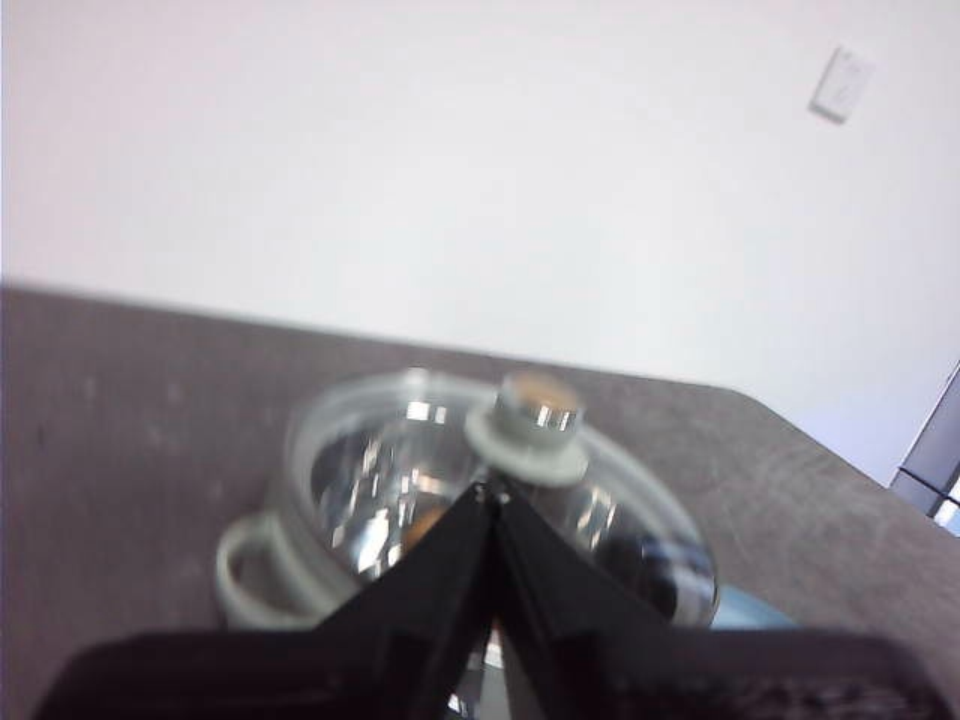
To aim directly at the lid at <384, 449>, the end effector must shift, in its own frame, down.
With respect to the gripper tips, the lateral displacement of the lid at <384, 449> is 6.3 centimeters left.
